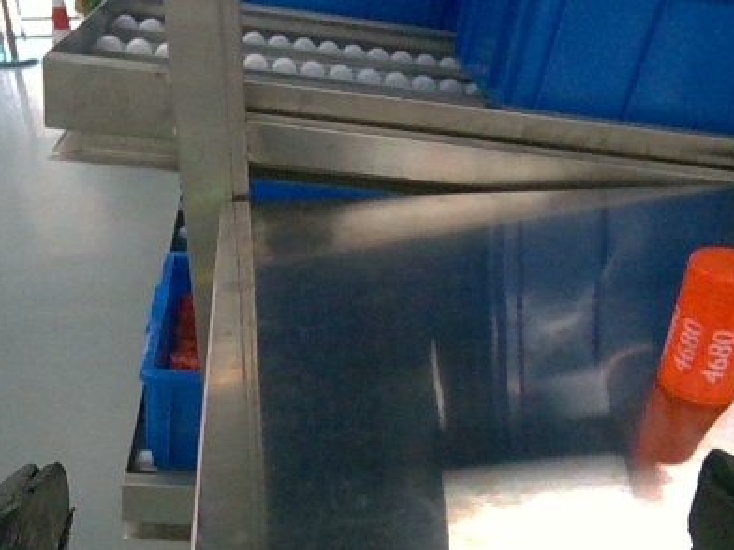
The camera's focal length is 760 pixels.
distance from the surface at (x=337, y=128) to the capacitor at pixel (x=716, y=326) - 41 centimetres
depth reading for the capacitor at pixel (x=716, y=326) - 43 centimetres
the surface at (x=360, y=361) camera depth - 49 centimetres
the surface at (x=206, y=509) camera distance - 35 centimetres
